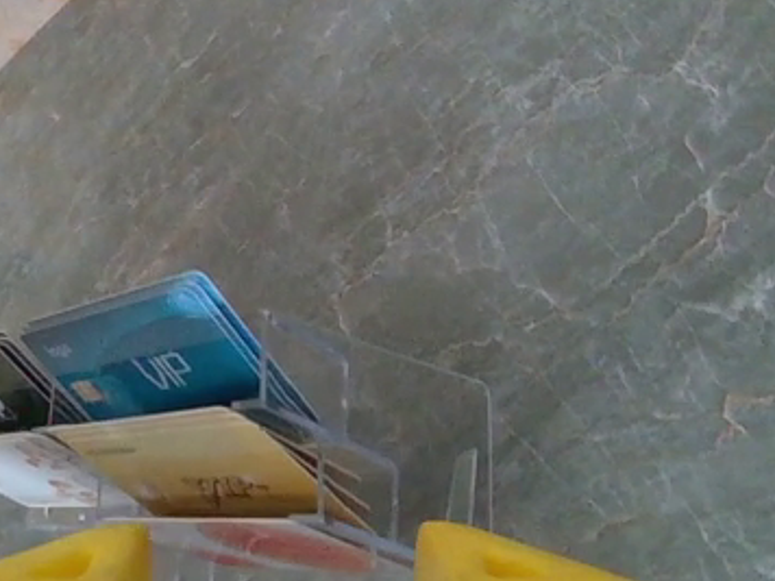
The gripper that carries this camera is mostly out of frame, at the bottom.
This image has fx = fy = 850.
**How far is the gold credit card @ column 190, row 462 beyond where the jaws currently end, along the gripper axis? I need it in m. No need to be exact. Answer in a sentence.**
In the pointing direction, the distance still to close between the jaws and the gold credit card @ column 190, row 462 is 0.12 m.

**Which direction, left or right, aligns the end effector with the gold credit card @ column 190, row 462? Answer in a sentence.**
With respect to the fingers, the gold credit card @ column 190, row 462 is located on the left.

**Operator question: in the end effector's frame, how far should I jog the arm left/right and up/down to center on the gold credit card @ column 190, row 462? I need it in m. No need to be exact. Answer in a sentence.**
The alignment correction needed for the gold credit card @ column 190, row 462 in the gripper's own frame is 0.03 m to the left and 0.09 m down.

